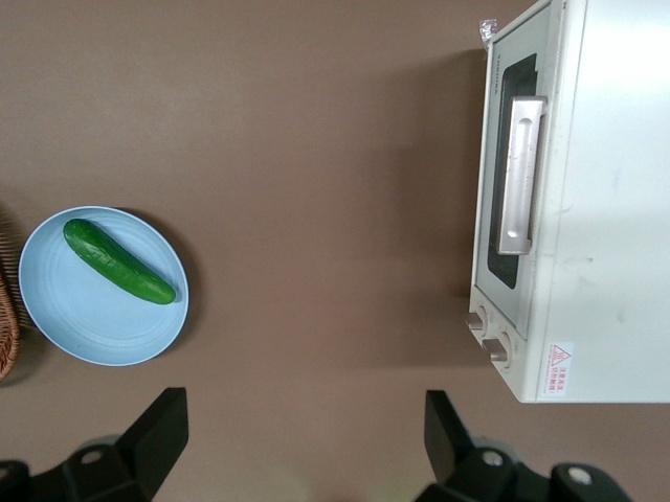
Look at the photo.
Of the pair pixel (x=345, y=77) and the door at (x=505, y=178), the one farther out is pixel (x=345, y=77).
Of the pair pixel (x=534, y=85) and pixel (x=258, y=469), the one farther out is pixel (x=258, y=469).
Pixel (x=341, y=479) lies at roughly 64.4 centimetres from the camera.
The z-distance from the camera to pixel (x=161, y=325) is 56.6 centimetres.
